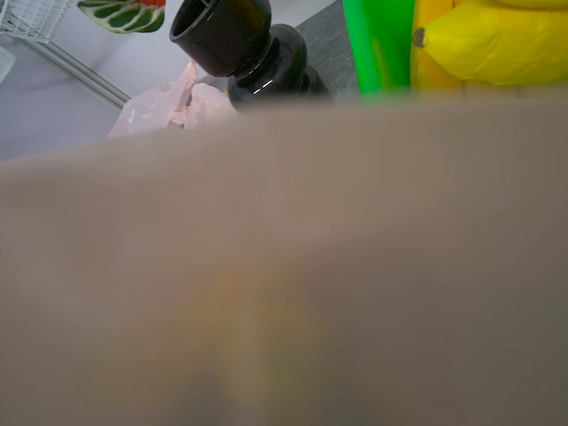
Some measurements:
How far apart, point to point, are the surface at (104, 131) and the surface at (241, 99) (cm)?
58.0

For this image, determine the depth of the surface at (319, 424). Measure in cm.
7.1

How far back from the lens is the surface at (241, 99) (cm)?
28.0

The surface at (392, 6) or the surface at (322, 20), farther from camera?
surface at (322, 20)

